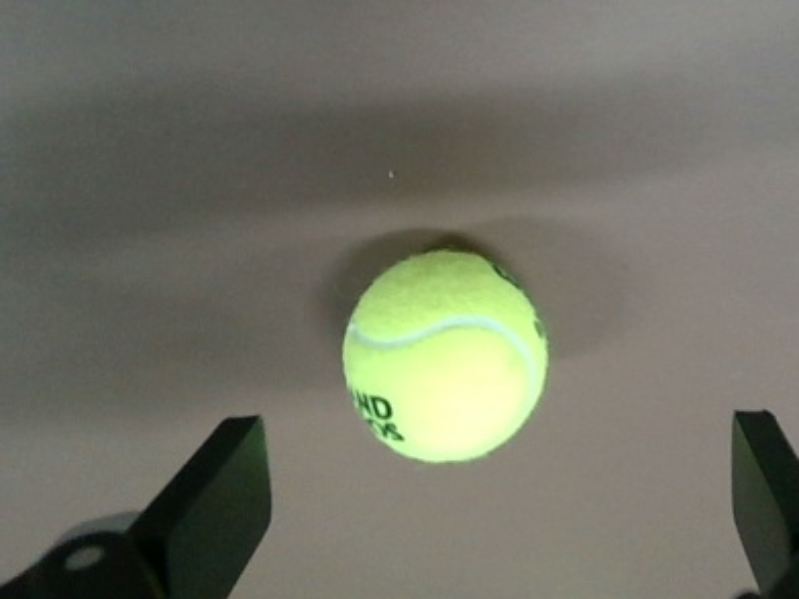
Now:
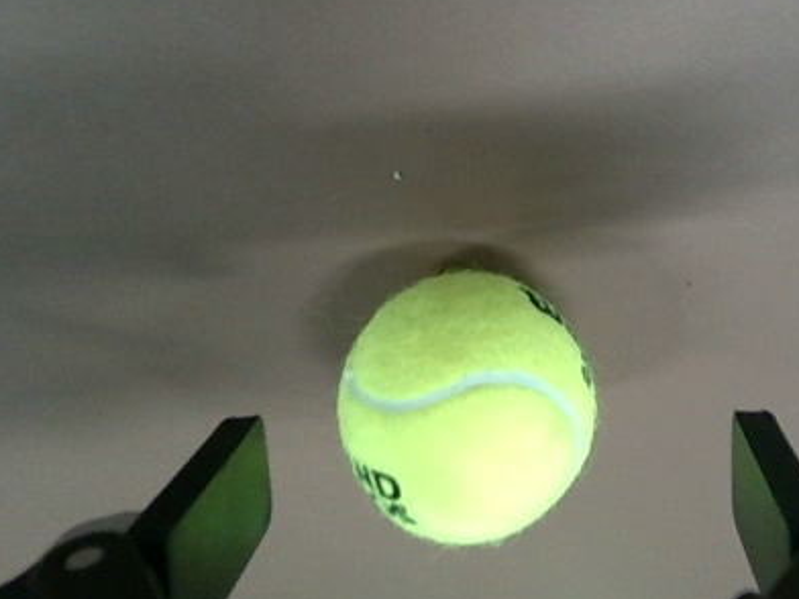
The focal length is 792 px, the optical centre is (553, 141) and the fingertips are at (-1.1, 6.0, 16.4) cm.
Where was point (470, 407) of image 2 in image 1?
[445, 341]
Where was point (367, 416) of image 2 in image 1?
[366, 353]
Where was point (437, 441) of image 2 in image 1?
[420, 367]
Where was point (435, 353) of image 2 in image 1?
[419, 302]
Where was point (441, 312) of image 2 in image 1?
[424, 274]
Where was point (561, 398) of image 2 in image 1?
[516, 340]
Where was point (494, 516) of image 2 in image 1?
[466, 434]
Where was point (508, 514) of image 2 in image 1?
[478, 434]
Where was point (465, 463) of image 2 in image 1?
[442, 385]
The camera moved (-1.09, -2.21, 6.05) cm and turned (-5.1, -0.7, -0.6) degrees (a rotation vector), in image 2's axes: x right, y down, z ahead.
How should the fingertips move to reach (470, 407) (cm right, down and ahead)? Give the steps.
Match in image 1: (445, 341)
Lens distortion: small
Without the rotation = (445, 341) rotated by (5.1, 0.7, 0.6) degrees = (455, 266)
Parallax in y = 266 - 407 = -141 px
Pixels from centre = 266 - 141 = 125 px
Depth = (focal length * move down - pixels from centre * move ahead) / parallax = (792 * (-2.21) - 125 * 6.05) / (-141) = (-1750.32 - 756.25) / (-141) = -2506.57 / (-141) = 17.8 cm
Right of the camera = (x - centre x) * depth / focal length = (470 - 553) * 17.8 / 792 = -1.9 cm
Down from the camera = (y - centre y) * depth / focal length = (407 - 141) * 17.8 / 792 = 6.0 cm
From the fingertips = (right, down, depth) - fingertips = (-1.9, 6.0, 17.8) - (-1.1, 6.0, 16.4) = (-0.8, 0.0, 1.4) cm
Is that point where the fingertips would close? maybe
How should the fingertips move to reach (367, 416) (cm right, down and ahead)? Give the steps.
Match in image 1: (366, 353)
Lens distortion: small
Without the rotation = (366, 353) rotated by (5.1, 0.7, 0.6) degrees = (378, 277)
Parallax in y = 277 - 416 = -139 px
Pixels from centre = 277 - 141 = 136 px
Depth = (focal length * move down - pixels from centre * move ahead) / parallax = (792 * (-2.21) - 136 * 6.05) / (-139) = (-1750.32 - 822.8) / (-139) = -2573.12 / (-139) = 18.5 cm
Right of the camera = (x - centre x) * depth / focal length = (367 - 553) * 18.5 / 792 = -4.3 cm
Down from the camera = (y - centre y) * depth / focal length = (416 - 141) * 18.5 / 792 = 6.4 cm
From the fingertips = (right, down, depth) - fingertips = (-4.3, 6.4, 18.5) - (-1.1, 6.0, 16.4) = (-3.2, 0.4, 2.1) cm
Is that point where the fingertips would close? no
